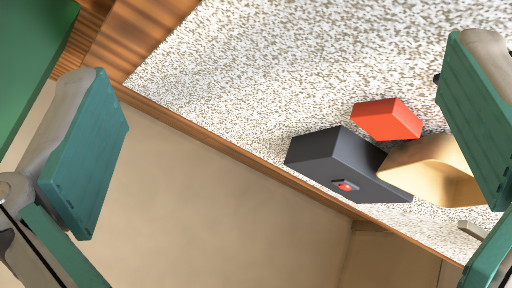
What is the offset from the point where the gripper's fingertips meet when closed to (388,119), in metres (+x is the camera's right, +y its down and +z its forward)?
(0.143, -0.009, 0.369)

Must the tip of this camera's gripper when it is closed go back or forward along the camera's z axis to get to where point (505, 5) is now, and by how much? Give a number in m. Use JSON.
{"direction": "forward", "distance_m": 0.196}

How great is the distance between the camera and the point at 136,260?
316.7 cm

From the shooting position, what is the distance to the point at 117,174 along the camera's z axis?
3.178 meters

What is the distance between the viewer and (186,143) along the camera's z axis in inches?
136.46

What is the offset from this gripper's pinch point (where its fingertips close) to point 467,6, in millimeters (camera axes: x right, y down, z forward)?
(156, -86, 209)

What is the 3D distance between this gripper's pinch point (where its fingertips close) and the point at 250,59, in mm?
403

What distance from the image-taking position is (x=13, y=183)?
0.098m

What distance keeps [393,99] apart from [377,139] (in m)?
0.078

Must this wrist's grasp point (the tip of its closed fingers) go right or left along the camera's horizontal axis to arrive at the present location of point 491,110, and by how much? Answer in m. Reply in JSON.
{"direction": "right", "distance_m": 0.048}

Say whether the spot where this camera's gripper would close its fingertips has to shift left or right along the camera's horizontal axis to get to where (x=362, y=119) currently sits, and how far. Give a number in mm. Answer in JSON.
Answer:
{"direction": "right", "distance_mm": 119}

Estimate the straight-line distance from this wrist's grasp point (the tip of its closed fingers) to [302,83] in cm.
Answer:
41.3

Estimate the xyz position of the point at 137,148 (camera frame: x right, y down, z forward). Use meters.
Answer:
(-0.861, 0.033, 3.273)

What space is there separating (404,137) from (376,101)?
58 millimetres

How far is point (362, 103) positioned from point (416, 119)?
64 mm

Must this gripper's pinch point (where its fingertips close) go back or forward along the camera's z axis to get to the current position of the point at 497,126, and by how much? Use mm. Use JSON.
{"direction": "back", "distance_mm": 36}

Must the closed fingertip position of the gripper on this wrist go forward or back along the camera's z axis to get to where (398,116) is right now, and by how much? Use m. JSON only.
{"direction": "forward", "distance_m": 0.361}

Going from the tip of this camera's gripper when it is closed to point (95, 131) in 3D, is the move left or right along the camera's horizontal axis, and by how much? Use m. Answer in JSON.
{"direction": "left", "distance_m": 0.049}

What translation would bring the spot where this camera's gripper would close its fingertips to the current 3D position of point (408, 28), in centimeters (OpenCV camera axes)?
(12.6, -8.1, 25.4)

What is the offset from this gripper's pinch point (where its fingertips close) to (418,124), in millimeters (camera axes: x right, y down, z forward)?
(182, -4, 386)
